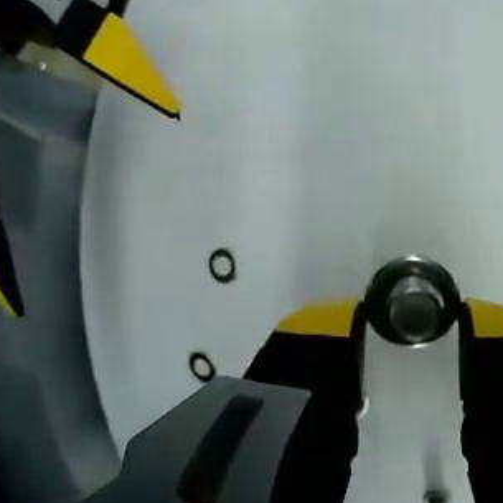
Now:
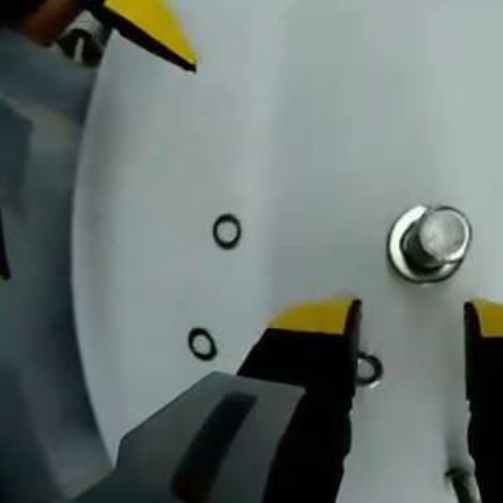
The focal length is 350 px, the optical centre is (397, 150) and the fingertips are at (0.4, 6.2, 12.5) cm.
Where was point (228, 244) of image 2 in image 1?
[223, 278]
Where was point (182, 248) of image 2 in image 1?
[181, 277]
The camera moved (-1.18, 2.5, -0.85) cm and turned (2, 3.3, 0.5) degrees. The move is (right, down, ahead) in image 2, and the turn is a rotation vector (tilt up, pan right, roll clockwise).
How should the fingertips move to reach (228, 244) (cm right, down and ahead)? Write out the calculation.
Same point in image 1: (223, 278)
Lens distortion: too large to triangulate
Depth: about 16.4 cm
Right of the camera: about -8.9 cm
Down from the camera: about 5.0 cm
Offset = (right, down, depth) - fingertips = (-8.9, 5.0, 16.4) - (0.4, 6.2, 12.5) = (-9.3, -1.2, 3.9) cm
Would the fingertips close on that exact spot? no
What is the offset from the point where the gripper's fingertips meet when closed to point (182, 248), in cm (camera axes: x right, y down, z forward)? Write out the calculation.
Same point in image 1: (181, 277)
Lens distortion: too large to triangulate
Depth: about 16.2 cm
Right of the camera: about -11.9 cm
Down from the camera: about 5.4 cm
Offset = (right, down, depth) - fingertips = (-11.9, 5.4, 16.2) - (0.4, 6.2, 12.5) = (-12.3, -0.8, 3.7) cm
Would the fingertips close on that exact spot? no
